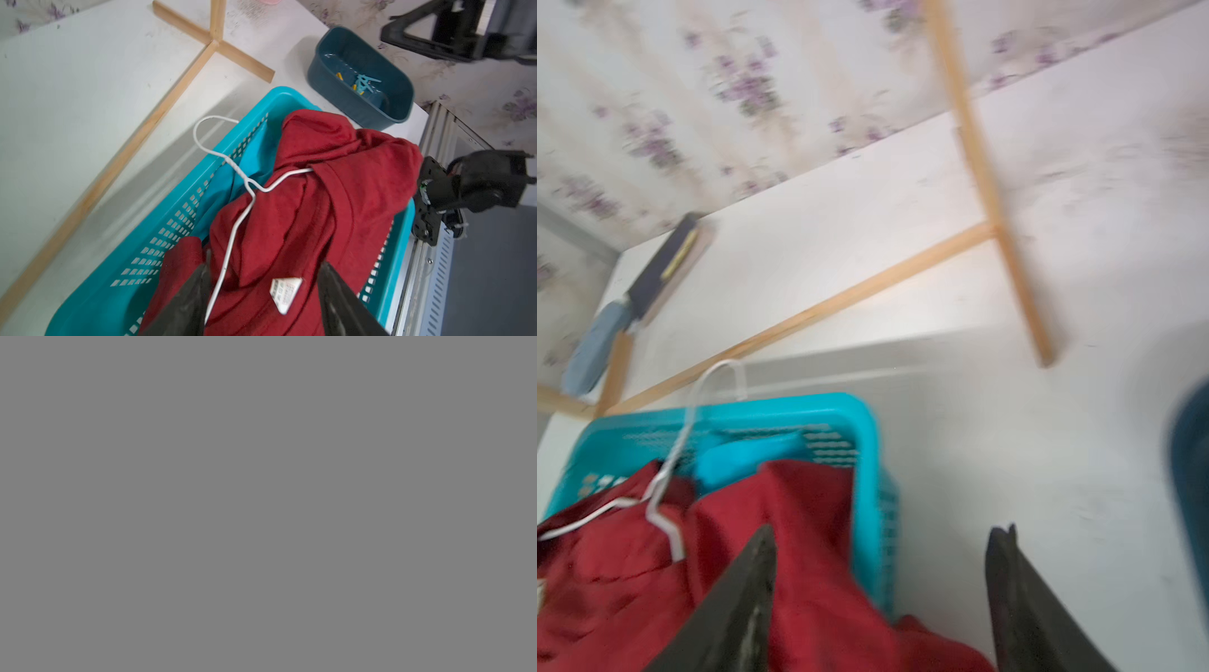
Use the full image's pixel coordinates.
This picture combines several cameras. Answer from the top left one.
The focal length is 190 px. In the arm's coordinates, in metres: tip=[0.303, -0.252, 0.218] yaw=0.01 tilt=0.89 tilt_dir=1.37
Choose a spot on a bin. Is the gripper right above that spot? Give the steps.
Bin: at (343, 101)
Going straight down, the gripper lands at: (244, 263)
Offset right in the picture ≈ 0.224 m
Offset up in the picture ≈ 0.294 m
Picture right, in the arm's axes = (cos(yaw), sin(yaw)) = (cos(0.01), sin(0.01)) = (1.000, 0.010)
Picture up, in the arm's axes = (-sin(yaw), cos(yaw)) = (-0.010, 1.000)
Move = offset right * picture right + offset up * picture up = 0.224 * (1.000, 0.010) + 0.294 * (-0.010, 1.000) = (0.221, 0.296) m
New position = tip + move = (0.303, -0.252) + (0.221, 0.296) = (0.524, 0.044) m
Length of the move = sqrt(0.221^2 + 0.296^2) = 0.369 m
Lined up (within 0.02 m)? 0.369 >= 0.02, so no
